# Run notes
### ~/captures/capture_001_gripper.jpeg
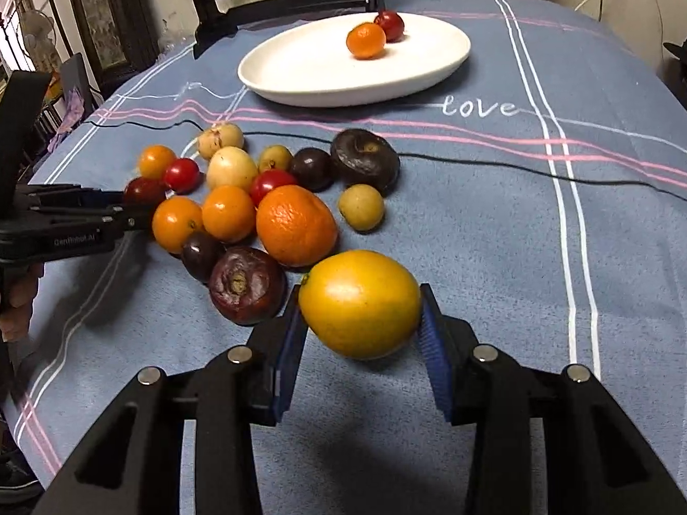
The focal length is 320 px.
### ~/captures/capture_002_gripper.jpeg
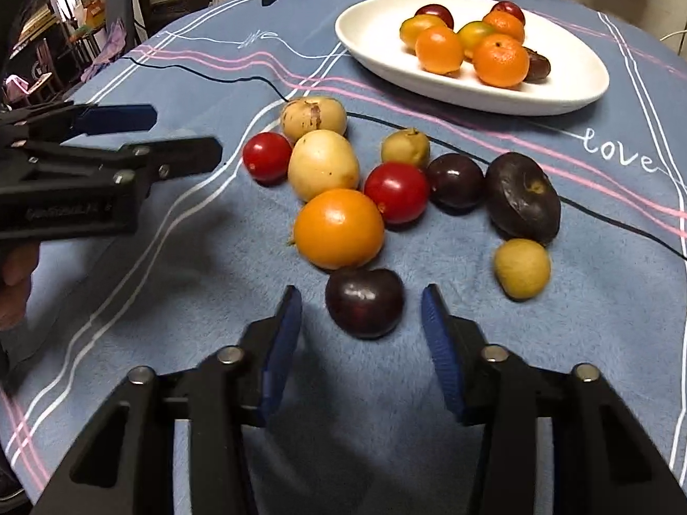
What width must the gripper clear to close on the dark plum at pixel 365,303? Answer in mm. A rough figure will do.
30
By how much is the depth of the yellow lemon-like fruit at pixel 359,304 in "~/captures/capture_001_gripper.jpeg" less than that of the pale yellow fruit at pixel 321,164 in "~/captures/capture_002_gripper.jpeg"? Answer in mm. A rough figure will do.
50
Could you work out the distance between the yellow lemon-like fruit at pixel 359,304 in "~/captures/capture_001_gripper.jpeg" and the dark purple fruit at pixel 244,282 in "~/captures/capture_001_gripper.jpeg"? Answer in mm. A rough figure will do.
81
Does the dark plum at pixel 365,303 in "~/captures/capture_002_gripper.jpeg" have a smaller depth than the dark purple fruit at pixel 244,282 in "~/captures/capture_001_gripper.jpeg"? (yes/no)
yes
